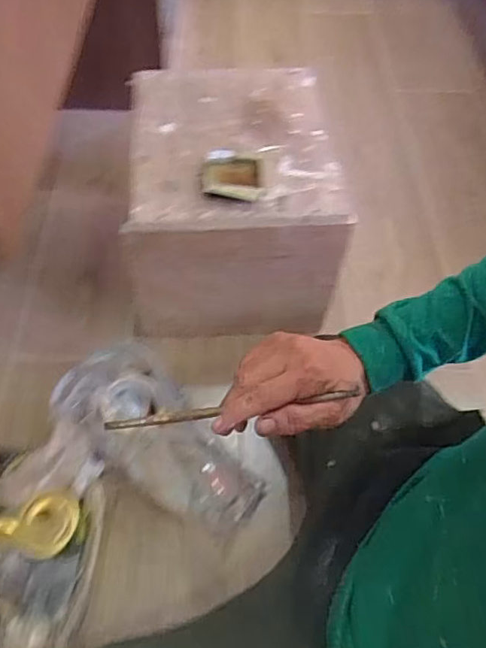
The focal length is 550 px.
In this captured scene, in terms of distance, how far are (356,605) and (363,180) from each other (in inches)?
39.32

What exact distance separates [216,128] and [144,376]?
407mm

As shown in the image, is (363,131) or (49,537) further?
(363,131)

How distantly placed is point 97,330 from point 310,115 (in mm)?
529

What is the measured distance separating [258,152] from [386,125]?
720mm

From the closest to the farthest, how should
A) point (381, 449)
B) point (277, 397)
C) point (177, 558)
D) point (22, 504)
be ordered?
point (277, 397), point (381, 449), point (22, 504), point (177, 558)

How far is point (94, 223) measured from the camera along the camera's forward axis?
3.925 feet

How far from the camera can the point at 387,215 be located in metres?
1.26

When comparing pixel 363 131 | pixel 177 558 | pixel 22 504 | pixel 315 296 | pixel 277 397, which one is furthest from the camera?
pixel 363 131

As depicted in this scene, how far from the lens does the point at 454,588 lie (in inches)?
15.63

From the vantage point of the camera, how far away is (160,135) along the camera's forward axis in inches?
32.25

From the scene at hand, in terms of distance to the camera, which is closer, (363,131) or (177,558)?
(177,558)

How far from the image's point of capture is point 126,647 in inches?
24.33

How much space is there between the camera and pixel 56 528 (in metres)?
0.68

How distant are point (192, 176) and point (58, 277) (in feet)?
1.12

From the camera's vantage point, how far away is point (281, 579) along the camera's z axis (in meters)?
0.61

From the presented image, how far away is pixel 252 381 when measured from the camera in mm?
443

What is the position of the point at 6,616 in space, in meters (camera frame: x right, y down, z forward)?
(-0.283, 0.344, 0.688)

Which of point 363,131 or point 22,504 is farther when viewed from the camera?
point 363,131

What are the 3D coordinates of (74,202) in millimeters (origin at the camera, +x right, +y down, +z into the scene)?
(-373, -270, 1173)

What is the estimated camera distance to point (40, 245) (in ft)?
3.71

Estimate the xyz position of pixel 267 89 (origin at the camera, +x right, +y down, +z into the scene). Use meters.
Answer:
(0.042, -0.400, 0.898)

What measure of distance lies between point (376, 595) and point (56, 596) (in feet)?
1.31
